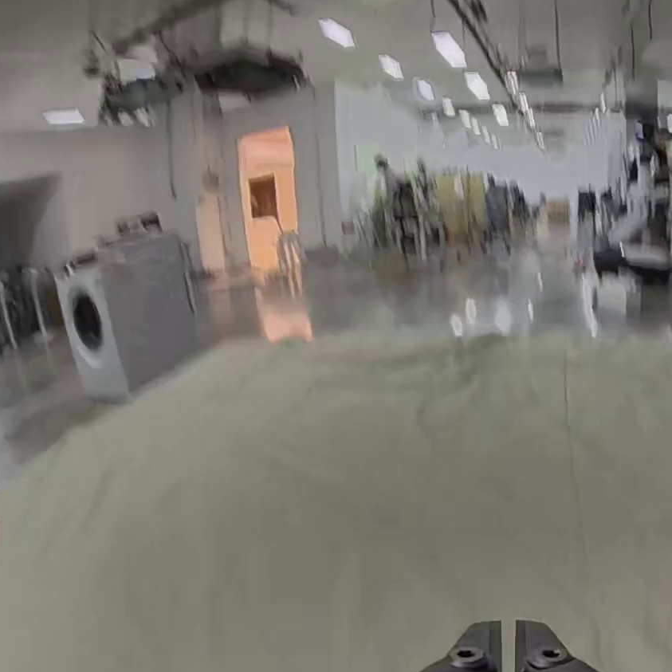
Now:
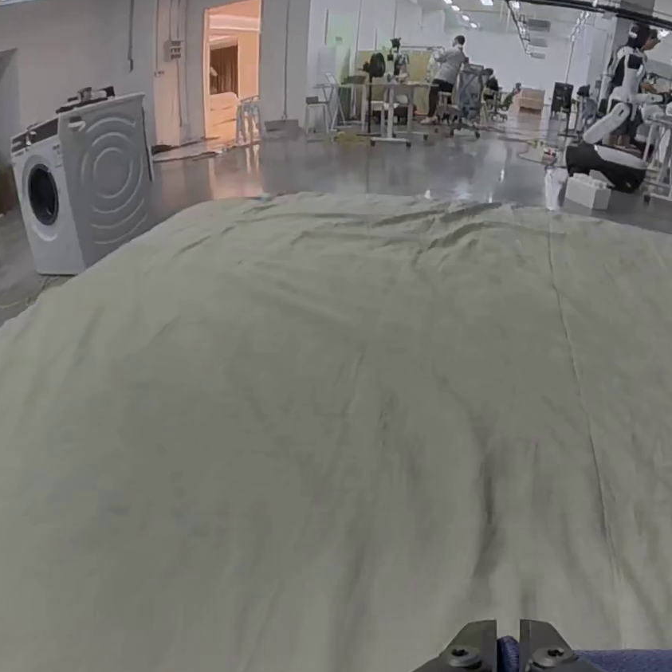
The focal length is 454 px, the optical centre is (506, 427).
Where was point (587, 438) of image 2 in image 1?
[591, 618]
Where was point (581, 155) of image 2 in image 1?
[608, 259]
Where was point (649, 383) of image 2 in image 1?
[668, 535]
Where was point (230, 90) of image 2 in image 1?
[272, 217]
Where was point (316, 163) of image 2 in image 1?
[356, 288]
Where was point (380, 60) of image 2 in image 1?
[409, 186]
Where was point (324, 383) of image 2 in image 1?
[313, 562]
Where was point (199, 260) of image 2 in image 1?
[215, 412]
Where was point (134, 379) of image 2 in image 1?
[138, 544]
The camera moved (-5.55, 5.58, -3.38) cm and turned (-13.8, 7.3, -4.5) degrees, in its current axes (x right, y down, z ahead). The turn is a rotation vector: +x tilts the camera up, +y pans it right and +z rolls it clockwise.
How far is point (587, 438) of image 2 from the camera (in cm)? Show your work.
Match in image 1: (591, 618)
Lens distortion: too large to triangulate
Depth by eye ≈ 37.7 cm
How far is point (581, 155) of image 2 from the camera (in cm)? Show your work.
Match in image 1: (608, 259)
Lens distortion: too large to triangulate
Depth by eye ≈ 339.9 cm
